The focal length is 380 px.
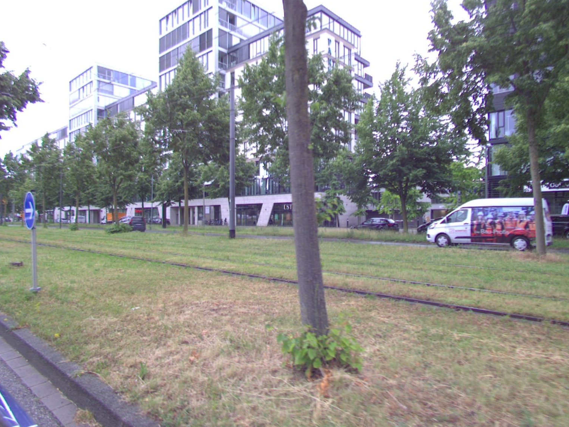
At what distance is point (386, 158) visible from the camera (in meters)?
25.5

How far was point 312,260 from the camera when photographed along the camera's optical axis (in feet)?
35.9

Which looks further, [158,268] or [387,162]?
[387,162]

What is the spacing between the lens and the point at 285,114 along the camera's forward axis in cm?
311

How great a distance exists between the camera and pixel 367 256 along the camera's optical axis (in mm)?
12263

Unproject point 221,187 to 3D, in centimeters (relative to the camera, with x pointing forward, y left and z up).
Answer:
(3678, 610, 250)

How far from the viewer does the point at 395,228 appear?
2757cm

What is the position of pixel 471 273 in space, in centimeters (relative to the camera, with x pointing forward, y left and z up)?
(829, -420, -130)

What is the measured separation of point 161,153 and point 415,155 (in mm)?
17298

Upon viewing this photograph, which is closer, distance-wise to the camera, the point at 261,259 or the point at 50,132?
the point at 261,259

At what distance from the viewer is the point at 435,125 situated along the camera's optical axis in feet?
80.5

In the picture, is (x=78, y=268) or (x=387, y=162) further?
(x=387, y=162)

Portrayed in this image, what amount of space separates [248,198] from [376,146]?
32205 mm

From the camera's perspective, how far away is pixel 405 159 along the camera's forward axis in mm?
24569

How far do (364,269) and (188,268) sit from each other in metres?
4.55

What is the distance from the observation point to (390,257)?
39.4ft

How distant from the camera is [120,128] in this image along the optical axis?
3249 centimetres

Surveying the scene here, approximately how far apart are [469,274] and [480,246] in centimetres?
621

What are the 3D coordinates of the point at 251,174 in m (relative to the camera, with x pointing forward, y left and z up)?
(39.54, 3.41, 3.97)

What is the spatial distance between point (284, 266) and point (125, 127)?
86.2ft

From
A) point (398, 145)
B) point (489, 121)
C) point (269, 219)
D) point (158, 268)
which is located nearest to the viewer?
point (158, 268)

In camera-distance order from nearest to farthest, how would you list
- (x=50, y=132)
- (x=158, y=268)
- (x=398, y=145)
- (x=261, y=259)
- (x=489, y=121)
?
1. (x=158, y=268)
2. (x=261, y=259)
3. (x=489, y=121)
4. (x=398, y=145)
5. (x=50, y=132)

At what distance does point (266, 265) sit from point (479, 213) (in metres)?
11.8
